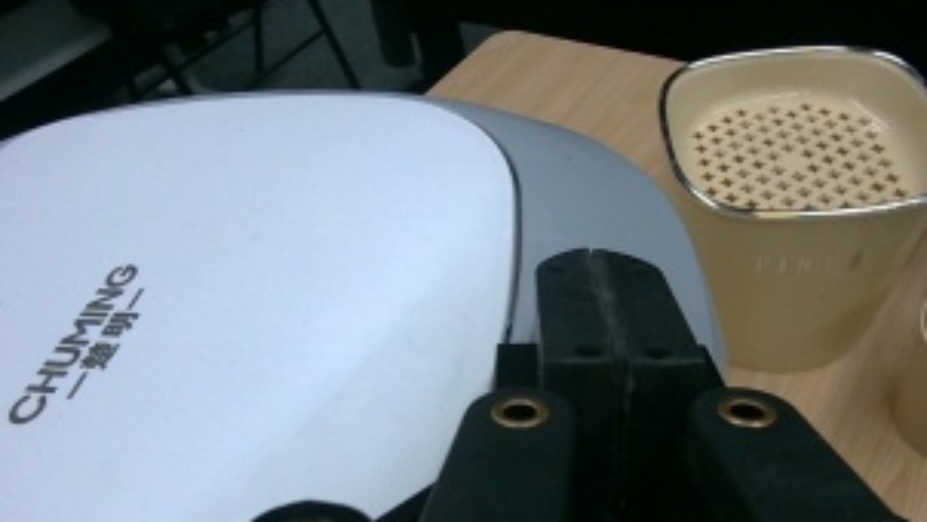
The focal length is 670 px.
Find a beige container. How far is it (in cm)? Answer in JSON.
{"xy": [814, 145], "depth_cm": 36.5}
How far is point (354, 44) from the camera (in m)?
2.026
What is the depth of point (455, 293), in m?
0.118
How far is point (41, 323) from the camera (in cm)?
13.2
